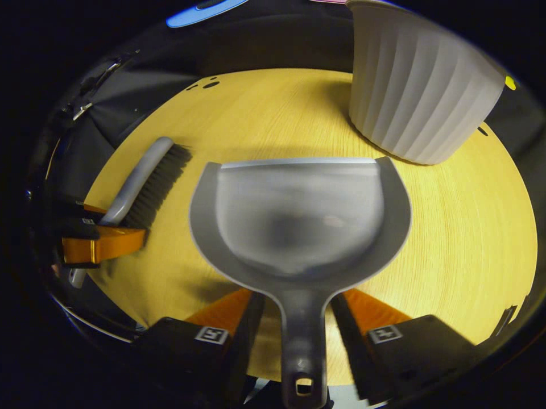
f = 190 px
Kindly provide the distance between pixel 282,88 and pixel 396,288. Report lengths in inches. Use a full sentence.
From pixel 282,88 to pixel 396,288 it is 18.4 in.
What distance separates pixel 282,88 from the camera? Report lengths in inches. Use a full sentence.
From the viewpoint of this photo, pixel 282,88 is 13.6 in away.
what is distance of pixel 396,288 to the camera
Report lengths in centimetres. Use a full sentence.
The camera sees pixel 396,288 at a depth of 12.5 cm.
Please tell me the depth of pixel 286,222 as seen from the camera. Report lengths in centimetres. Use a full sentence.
The distance from the camera to pixel 286,222 is 17.0 cm.
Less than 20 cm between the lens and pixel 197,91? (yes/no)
No.
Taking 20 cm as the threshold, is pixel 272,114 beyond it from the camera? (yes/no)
Yes.
